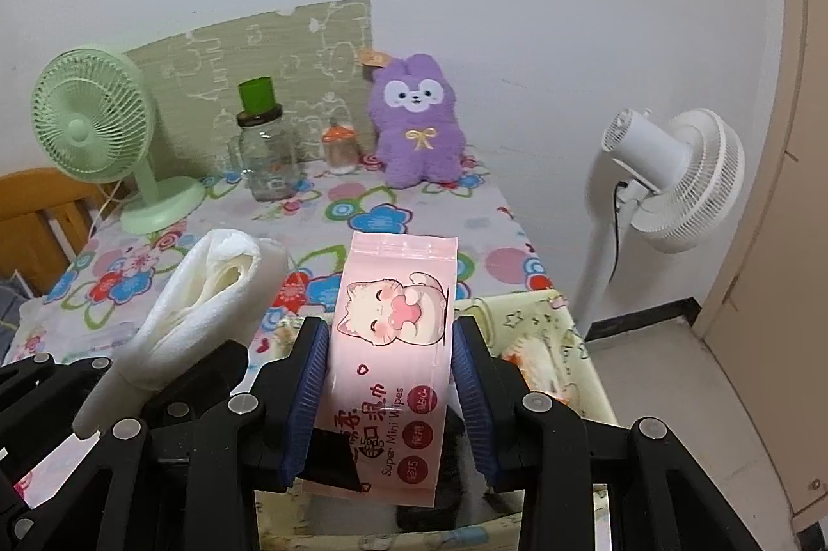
Question: Of two statements, 'the white floor fan near (684,167) is left of the centre' and 'the white floor fan near (684,167) is right of the centre', which is true, the first or the second?
Answer: the second

Question: Does nudging the purple plush bunny on its right side, as the camera sees it, move it closer or farther, relative to the white floor fan near (684,167)?
Answer: farther

Question: To slide the green desk fan near (91,98) until it touches the purple plush bunny, which way, right or left, must the green desk fan near (91,98) be pushed as seen in the image?
Answer: right

Question: If a marble started at the green desk fan near (91,98) and rolled straight toward the left edge of the photo, would it cross the photo's centre line?
Answer: no

